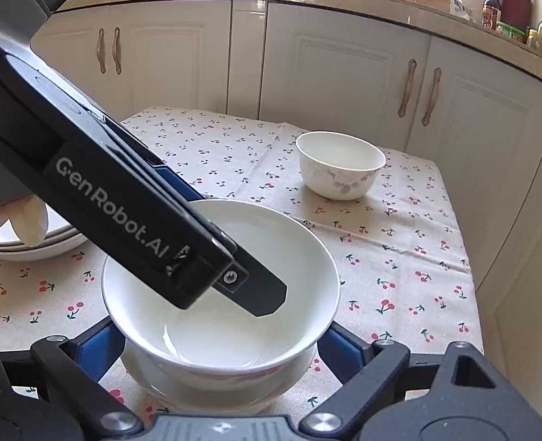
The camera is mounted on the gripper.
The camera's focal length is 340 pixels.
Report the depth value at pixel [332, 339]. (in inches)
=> It's 4.8 inches away.
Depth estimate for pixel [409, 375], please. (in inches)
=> Around 3.4 inches.
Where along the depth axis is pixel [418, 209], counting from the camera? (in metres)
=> About 0.412 metres.
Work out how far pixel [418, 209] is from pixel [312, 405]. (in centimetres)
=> Straight line: 29.8 centimetres.
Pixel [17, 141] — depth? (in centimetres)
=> 6.3 centimetres from the camera.
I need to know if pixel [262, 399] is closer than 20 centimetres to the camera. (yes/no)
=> Yes
